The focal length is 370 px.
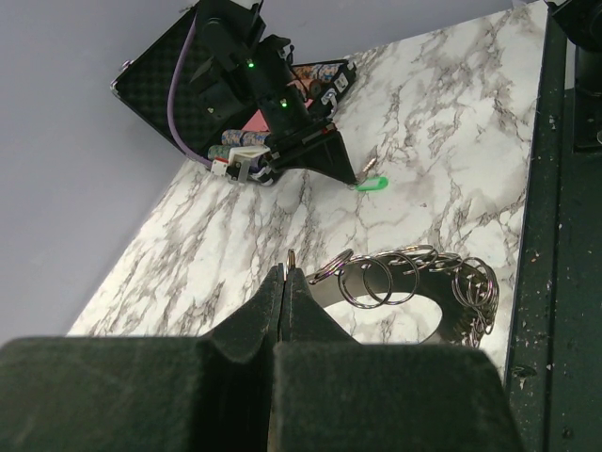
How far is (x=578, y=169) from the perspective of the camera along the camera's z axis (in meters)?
0.381

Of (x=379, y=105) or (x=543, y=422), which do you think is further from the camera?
(x=379, y=105)

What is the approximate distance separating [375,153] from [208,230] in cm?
31.4

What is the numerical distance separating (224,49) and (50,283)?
549 millimetres

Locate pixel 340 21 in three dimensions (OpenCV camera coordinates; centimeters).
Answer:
(7.9, -44.1, 77.2)

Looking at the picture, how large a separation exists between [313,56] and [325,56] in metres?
0.032

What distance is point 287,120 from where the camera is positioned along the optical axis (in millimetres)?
459

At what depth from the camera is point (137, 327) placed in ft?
1.917

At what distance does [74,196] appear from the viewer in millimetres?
697

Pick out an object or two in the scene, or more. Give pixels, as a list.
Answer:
- keyring (405, 277)

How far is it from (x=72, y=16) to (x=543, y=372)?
0.897m

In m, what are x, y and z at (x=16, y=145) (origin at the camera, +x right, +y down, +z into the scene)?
(-0.489, -0.145, 0.620)

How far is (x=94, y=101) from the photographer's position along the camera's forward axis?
2.362 ft

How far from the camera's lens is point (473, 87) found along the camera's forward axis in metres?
0.532

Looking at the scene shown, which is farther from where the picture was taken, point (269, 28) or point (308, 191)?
point (269, 28)

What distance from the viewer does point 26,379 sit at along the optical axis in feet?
0.104

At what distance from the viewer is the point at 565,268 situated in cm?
33.1
